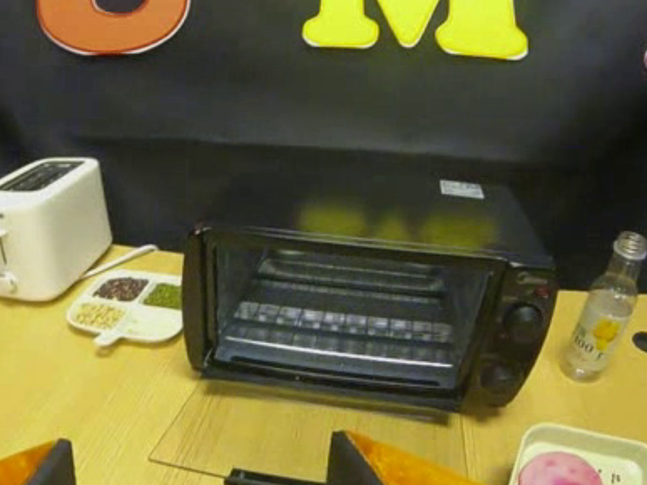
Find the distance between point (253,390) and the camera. Approximately 51.0 centimeters.
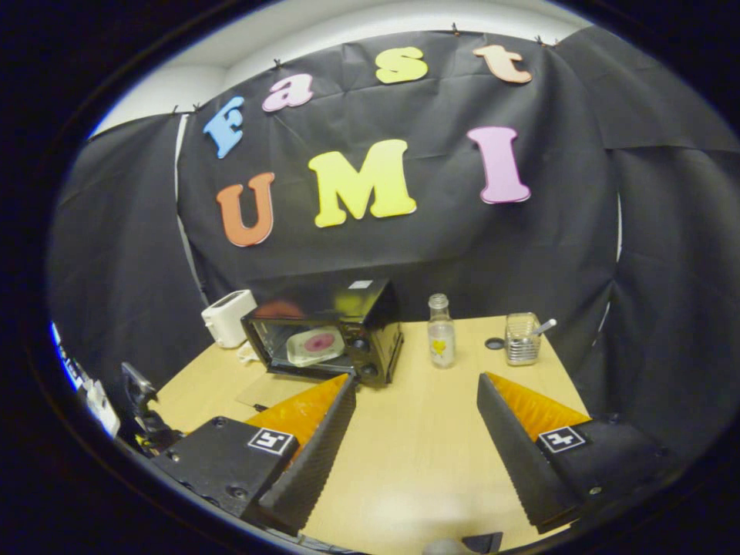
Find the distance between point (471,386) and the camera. Approximately 42.1 centimeters.
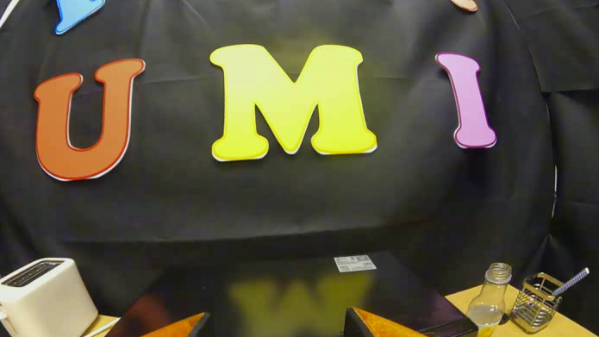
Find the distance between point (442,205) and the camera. Approximately 55.1 centimeters.
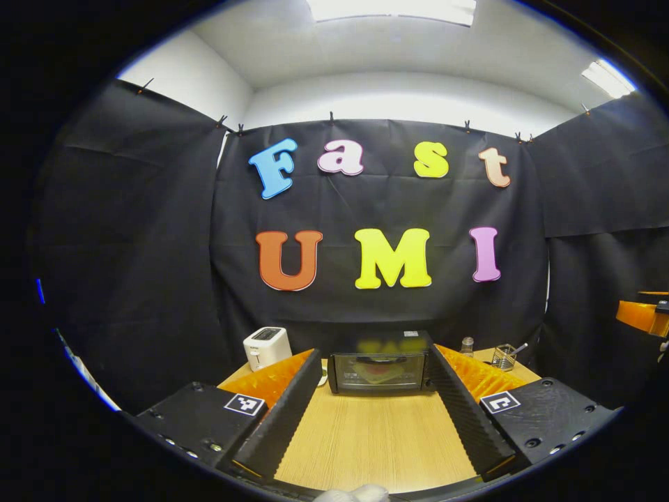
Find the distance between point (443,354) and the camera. Approximately 11.4 centimeters.
